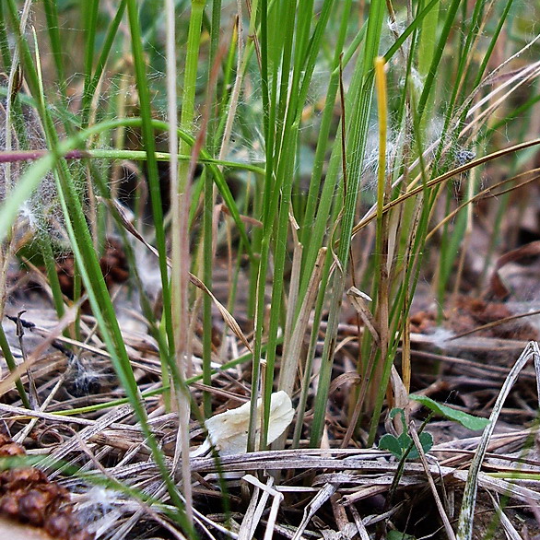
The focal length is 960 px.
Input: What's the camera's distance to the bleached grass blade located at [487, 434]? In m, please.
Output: 0.193 metres
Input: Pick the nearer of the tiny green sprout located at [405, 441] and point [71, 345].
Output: the tiny green sprout located at [405, 441]
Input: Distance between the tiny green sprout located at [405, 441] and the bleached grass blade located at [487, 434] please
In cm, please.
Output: 1.7 centimetres
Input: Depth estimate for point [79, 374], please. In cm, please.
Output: 22.9 centimetres
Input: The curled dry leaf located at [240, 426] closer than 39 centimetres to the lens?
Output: yes
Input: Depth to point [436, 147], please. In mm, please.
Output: 210 millimetres
